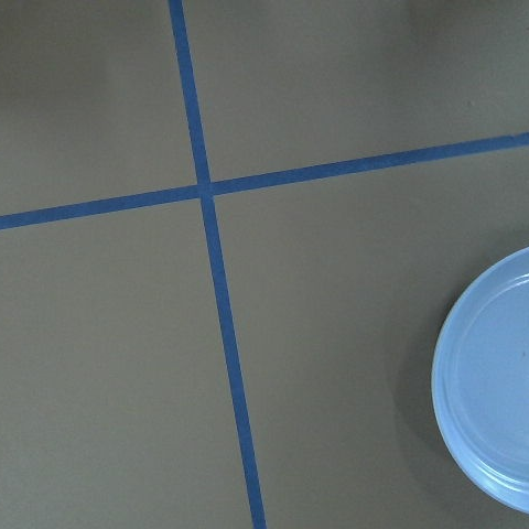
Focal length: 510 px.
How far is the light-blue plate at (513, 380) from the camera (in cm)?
37.0
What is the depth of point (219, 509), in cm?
39.1
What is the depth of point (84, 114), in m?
0.38
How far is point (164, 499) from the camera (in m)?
0.39
